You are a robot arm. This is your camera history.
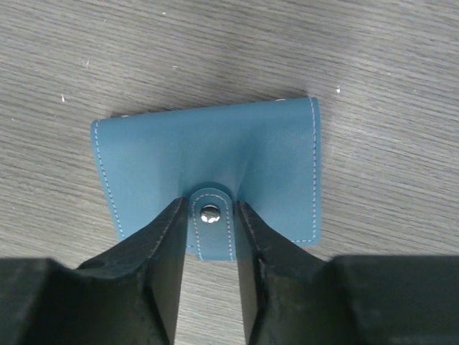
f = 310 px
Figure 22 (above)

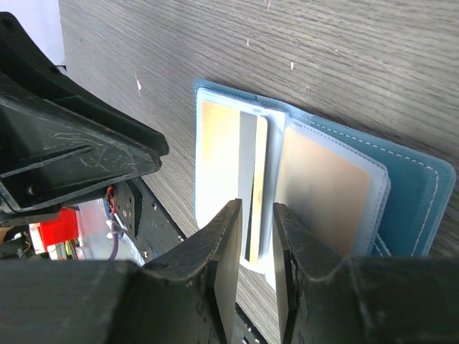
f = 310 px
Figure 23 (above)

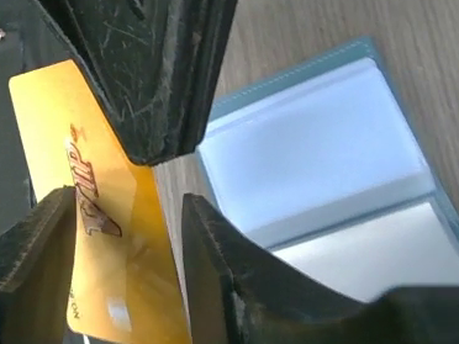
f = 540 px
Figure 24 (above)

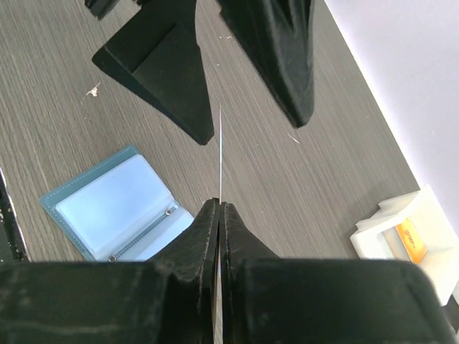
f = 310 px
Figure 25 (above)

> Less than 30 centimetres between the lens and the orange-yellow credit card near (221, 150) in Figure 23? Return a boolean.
True
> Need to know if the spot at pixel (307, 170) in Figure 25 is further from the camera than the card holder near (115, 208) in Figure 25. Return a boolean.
True
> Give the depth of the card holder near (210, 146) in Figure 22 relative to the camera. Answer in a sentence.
The estimated depth of the card holder near (210, 146) in Figure 22 from the camera is 13.9 centimetres.
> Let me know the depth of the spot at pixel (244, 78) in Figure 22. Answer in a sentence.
The estimated depth of the spot at pixel (244, 78) in Figure 22 from the camera is 14.7 centimetres.
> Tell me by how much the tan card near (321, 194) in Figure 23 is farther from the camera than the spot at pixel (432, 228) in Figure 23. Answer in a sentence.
The extra depth of the tan card near (321, 194) in Figure 23 over the spot at pixel (432, 228) in Figure 23 is 2.6 centimetres.
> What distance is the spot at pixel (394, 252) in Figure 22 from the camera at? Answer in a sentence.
The range from the camera to the spot at pixel (394, 252) in Figure 22 is 17.4 centimetres.
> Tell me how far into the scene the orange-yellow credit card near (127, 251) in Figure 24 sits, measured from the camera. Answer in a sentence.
The orange-yellow credit card near (127, 251) in Figure 24 lies at roughly 14.4 centimetres from the camera.
